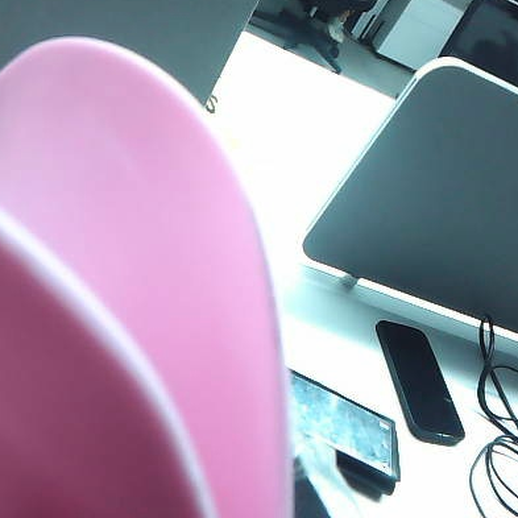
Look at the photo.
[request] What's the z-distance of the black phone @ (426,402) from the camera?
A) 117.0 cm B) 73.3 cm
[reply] B)
